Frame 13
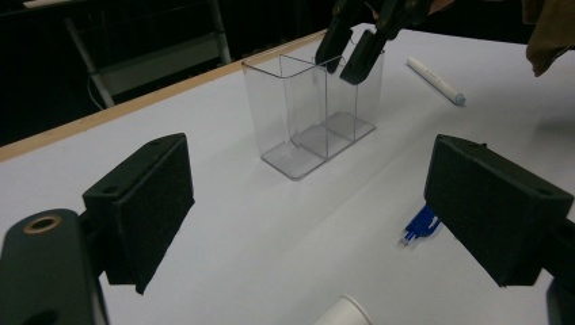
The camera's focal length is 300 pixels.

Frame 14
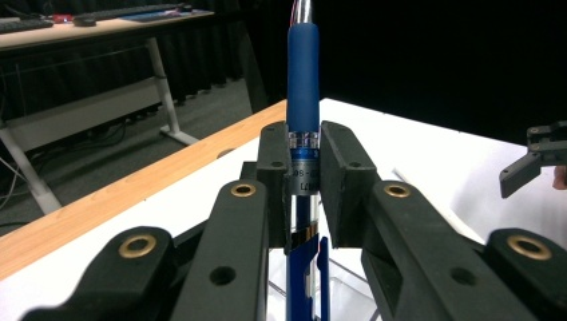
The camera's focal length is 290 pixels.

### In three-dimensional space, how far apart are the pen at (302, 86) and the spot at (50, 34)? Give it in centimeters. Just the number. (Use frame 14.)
118.4

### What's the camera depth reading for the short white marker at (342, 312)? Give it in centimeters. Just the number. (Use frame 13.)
15.5

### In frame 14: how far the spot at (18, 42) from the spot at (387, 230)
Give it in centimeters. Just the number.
114.2

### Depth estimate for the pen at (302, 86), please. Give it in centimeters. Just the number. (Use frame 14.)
9.8

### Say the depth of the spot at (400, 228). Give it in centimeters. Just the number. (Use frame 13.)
22.4

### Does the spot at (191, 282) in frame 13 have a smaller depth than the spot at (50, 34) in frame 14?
Yes

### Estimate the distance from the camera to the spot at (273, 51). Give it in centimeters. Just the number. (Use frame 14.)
126.6

